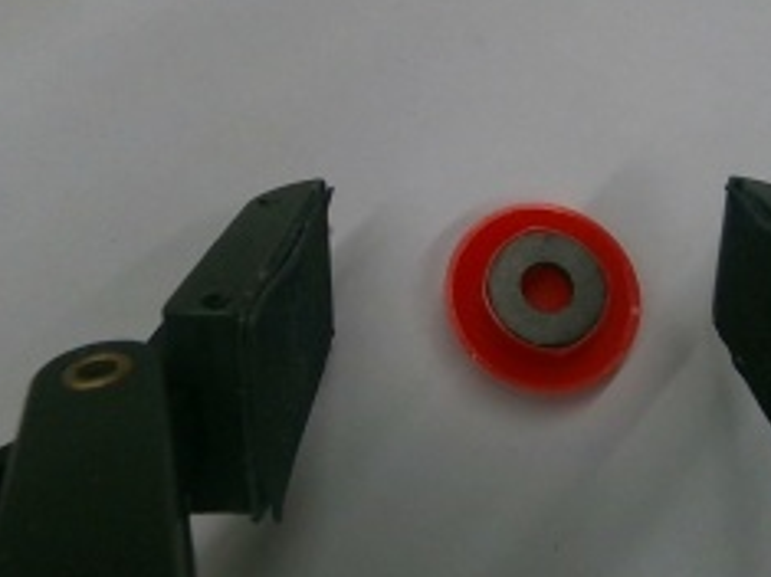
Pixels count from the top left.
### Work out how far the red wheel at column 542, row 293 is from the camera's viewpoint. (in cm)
It's roughly 10.9 cm from the lens.

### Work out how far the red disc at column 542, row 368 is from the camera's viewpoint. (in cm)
It's roughly 10.5 cm from the lens.

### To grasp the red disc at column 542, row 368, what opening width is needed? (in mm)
Approximately 29 mm.

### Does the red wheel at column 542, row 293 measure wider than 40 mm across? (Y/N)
N

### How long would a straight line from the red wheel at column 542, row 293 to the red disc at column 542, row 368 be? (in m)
They're about 0.011 m apart.

